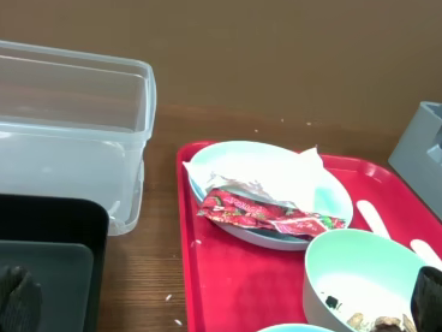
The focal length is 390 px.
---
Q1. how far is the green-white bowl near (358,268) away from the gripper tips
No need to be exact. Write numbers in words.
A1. two hundred eighty-two millimetres

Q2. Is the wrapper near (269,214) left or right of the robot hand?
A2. right

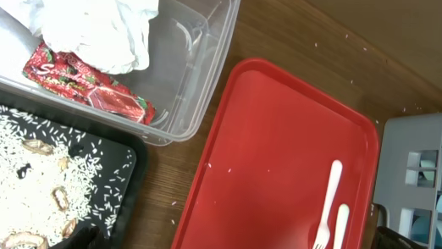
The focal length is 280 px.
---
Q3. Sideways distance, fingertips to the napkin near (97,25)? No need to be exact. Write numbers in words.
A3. one hundred forty-nine millimetres to the left

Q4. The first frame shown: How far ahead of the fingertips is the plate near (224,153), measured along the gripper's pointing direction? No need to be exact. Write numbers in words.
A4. three hundred fifty-eight millimetres

